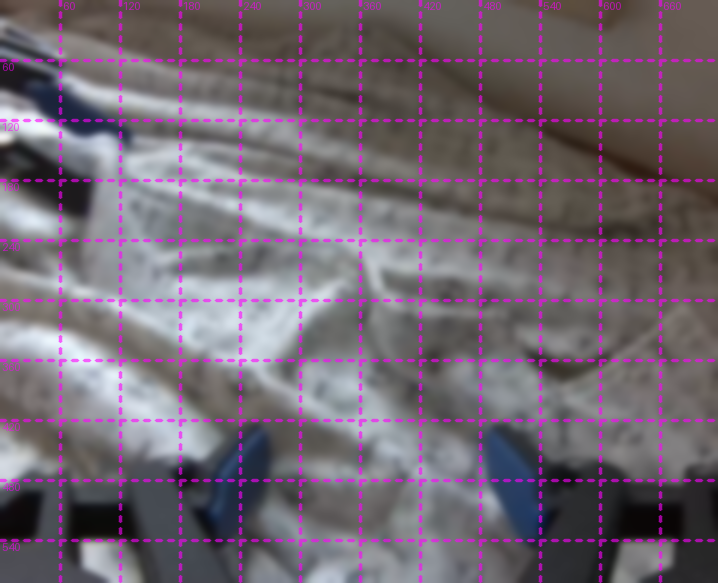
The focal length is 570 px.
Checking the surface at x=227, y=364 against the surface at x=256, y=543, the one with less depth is the surface at x=256, y=543.
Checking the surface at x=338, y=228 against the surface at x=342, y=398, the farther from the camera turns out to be the surface at x=338, y=228.
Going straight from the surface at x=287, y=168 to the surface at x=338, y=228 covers five centimetres.
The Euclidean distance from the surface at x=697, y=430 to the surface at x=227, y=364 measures sixteen centimetres.
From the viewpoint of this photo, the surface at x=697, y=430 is seventeen centimetres away.
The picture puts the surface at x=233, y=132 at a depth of twenty-nine centimetres.
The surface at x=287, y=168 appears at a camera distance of twenty-seven centimetres.
